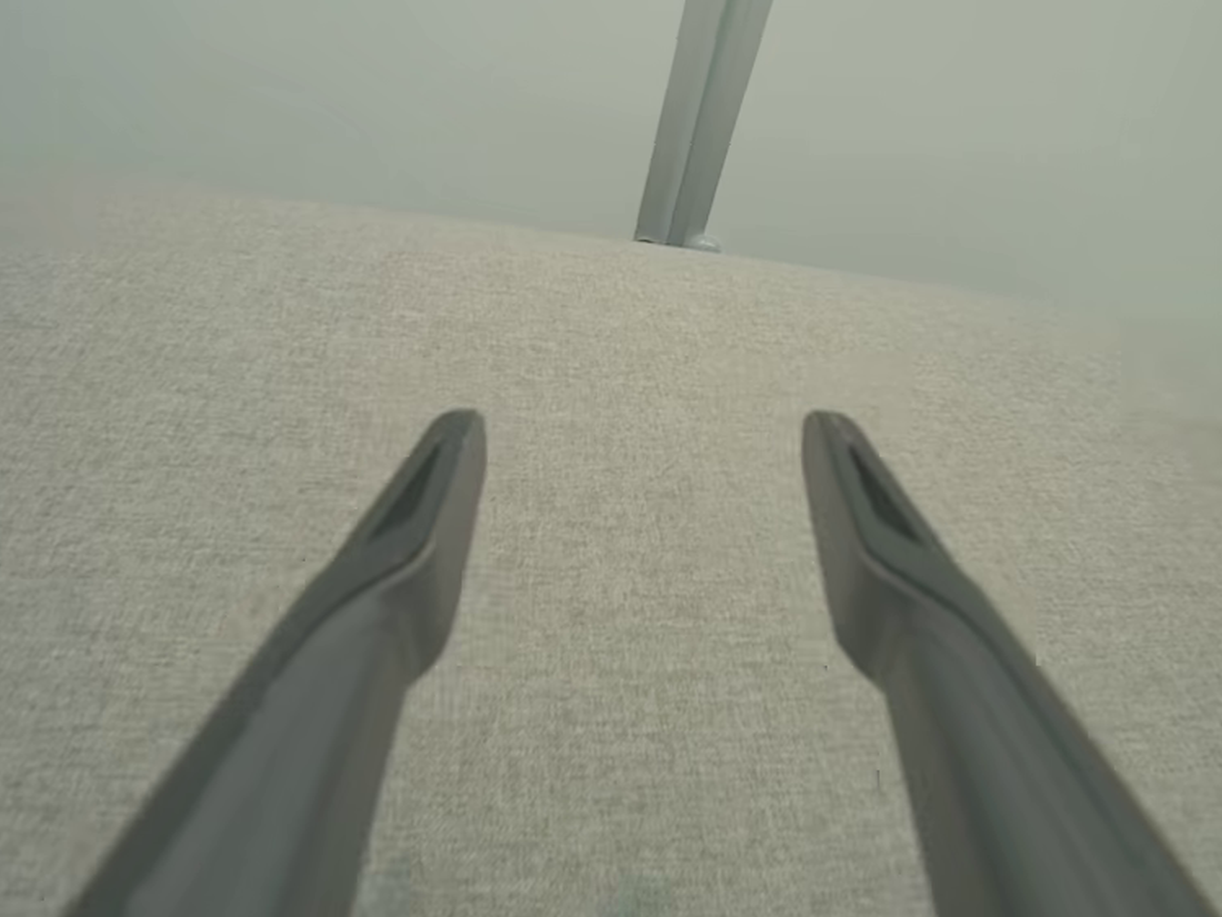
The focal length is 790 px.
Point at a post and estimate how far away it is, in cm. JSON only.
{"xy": [718, 44], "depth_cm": 65.1}
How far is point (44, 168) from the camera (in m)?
0.359
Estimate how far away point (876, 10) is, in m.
0.647
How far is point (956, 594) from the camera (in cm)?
7.5
